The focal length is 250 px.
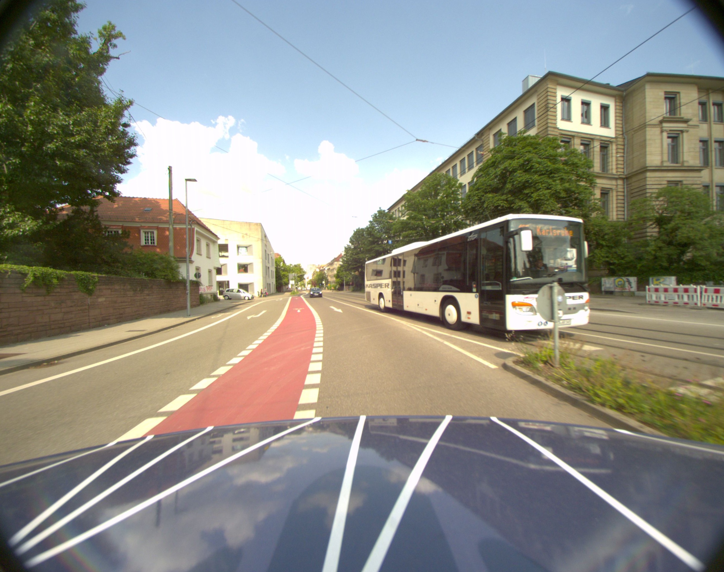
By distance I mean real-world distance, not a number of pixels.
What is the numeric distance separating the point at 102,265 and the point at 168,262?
3.26 m

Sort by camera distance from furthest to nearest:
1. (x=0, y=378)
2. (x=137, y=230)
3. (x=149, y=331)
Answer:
(x=137, y=230), (x=149, y=331), (x=0, y=378)

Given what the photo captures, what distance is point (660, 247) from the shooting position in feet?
56.6

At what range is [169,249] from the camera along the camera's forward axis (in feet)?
69.2

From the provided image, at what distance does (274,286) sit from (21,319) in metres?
60.7

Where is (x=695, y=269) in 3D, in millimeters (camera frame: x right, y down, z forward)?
(21515, -1248, 16467)

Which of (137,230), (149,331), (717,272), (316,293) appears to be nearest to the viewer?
(149,331)

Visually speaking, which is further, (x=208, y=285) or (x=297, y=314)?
(x=208, y=285)

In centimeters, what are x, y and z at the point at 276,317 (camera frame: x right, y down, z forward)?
(-516, 170, 1510)

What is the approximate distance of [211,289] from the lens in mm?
29916

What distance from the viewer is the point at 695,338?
6.68 meters

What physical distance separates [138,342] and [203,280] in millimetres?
20280

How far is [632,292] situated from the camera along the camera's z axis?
19.3m

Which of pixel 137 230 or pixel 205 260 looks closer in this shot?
pixel 137 230

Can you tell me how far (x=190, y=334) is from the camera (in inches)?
424

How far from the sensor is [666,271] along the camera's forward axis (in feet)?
61.0

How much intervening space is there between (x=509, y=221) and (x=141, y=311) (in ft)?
62.1

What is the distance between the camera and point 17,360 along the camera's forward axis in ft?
22.3

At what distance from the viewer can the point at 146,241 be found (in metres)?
25.3

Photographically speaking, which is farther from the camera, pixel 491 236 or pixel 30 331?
pixel 30 331

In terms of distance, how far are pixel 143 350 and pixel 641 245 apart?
31753 mm

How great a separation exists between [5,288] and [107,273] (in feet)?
21.4

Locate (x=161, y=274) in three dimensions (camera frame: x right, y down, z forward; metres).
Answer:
(-13.75, -0.94, 17.26)
